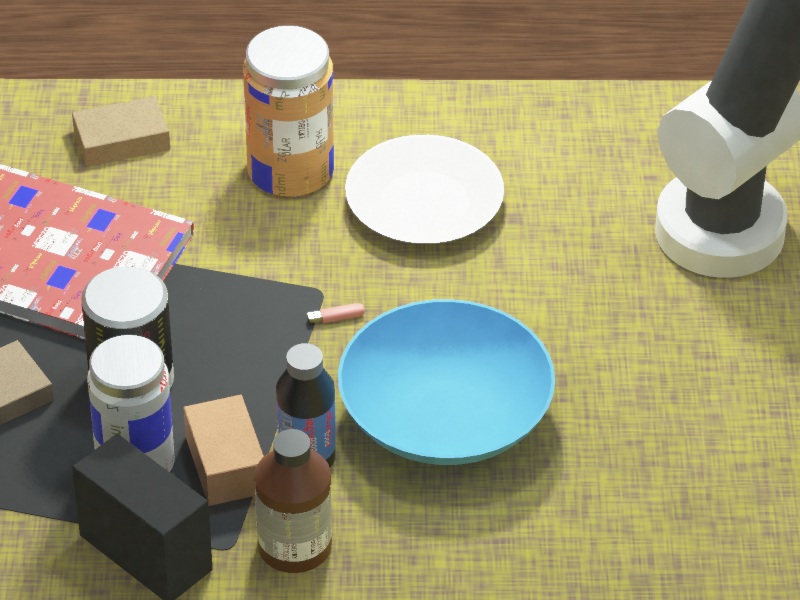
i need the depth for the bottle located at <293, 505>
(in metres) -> ~2.32 m
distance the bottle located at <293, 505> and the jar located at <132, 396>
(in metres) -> ~0.16 m
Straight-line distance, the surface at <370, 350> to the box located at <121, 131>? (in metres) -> ~0.38 m
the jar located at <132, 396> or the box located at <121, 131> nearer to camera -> the jar
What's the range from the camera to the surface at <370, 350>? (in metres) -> ~2.51 m
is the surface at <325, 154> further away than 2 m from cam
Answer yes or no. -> yes
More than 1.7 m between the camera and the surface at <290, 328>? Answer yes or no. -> yes
